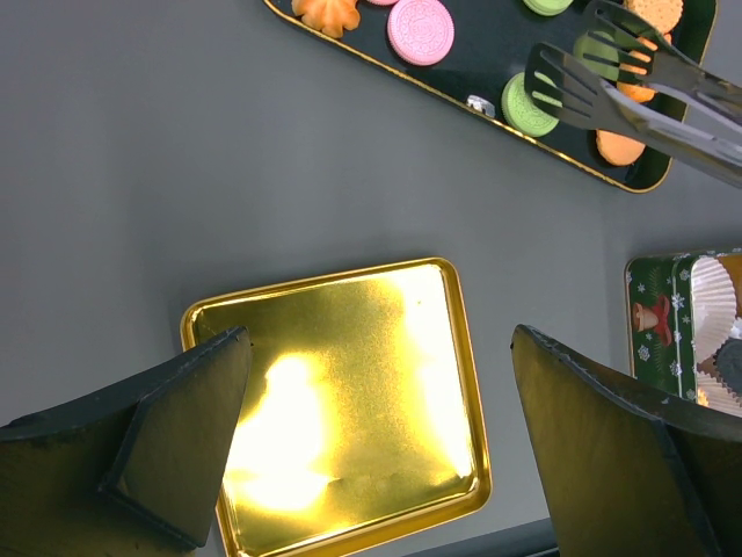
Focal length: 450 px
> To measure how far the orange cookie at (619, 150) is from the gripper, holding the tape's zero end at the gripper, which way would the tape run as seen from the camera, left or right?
right
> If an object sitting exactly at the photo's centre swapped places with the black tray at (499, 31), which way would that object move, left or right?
right
